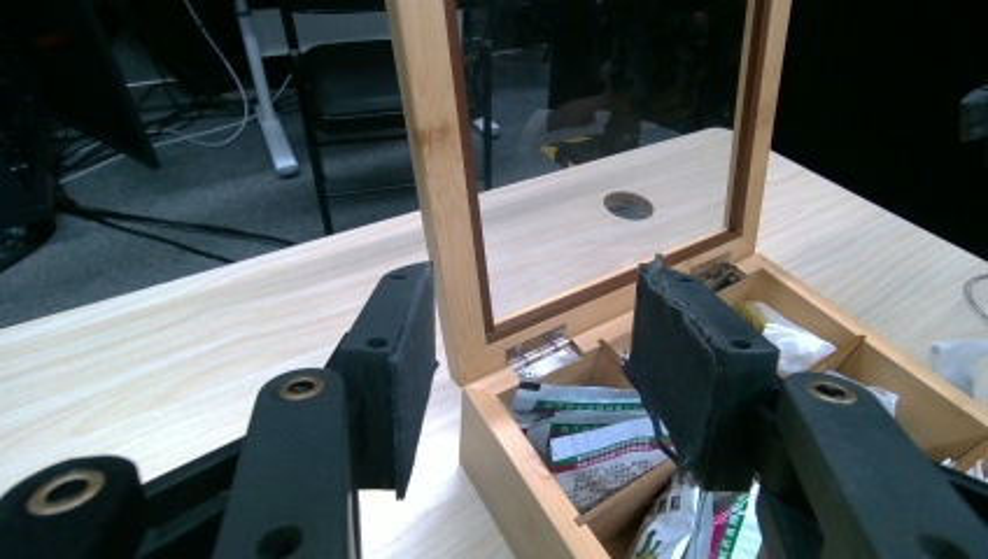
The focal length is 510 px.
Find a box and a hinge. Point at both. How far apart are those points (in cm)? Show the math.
Box: pixel (662, 180), depth ≈ 28.6 cm
Hinge: pixel (539, 355), depth ≈ 26.4 cm
Gap across the image ≈ 12.0 cm
Depth gap = 28.6 - 26.4 = 2.2 cm
Straight-line distance = √(gap across the image² + depth gap²) = √(12.0² + 2.2²) = 12.2 cm
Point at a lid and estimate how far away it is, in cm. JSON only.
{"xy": [539, 245], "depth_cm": 25.5}
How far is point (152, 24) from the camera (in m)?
1.73
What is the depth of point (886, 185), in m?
0.92
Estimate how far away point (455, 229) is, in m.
0.22
